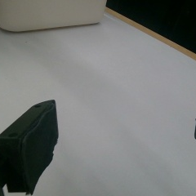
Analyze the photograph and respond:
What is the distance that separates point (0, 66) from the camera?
251 millimetres

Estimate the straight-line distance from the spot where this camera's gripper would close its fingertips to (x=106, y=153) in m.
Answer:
0.081

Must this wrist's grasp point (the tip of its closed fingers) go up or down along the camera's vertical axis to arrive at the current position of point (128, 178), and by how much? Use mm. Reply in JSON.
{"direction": "down", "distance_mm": 67}

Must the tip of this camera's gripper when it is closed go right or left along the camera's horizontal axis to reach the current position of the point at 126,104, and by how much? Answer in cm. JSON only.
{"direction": "right", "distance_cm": 2.0}

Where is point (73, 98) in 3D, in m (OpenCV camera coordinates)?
(-0.030, 0.000, 0.228)

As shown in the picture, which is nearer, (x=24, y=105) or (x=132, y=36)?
(x=24, y=105)

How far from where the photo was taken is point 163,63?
34.6cm

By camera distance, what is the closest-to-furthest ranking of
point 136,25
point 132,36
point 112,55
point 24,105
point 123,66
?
point 24,105 < point 123,66 < point 112,55 < point 132,36 < point 136,25

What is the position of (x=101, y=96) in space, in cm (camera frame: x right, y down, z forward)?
(0.5, -0.2, 23.8)

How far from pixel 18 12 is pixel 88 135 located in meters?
0.250

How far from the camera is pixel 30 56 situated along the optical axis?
0.927ft

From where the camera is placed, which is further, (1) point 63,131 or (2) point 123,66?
(2) point 123,66

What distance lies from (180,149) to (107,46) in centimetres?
24.4

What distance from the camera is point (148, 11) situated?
4.769 feet

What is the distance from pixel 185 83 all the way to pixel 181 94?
0.040 m

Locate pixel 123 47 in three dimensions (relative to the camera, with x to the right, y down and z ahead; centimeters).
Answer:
(5.4, -10.5, 36.7)

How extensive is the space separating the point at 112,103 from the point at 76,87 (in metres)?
0.054

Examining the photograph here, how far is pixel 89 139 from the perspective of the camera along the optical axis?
7.29 inches

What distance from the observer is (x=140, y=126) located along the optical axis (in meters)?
0.209

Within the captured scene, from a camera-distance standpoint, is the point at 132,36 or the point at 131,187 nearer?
the point at 131,187

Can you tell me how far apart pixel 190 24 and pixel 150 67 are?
1373mm

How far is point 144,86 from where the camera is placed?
273 mm

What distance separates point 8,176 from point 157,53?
0.371 metres

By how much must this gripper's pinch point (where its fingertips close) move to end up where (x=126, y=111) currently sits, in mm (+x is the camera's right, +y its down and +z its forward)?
(20, 11, 114)

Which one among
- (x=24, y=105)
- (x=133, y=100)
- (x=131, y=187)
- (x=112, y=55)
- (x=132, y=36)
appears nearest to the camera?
(x=131, y=187)

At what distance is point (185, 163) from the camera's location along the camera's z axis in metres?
0.181

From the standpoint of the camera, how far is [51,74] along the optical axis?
0.842ft
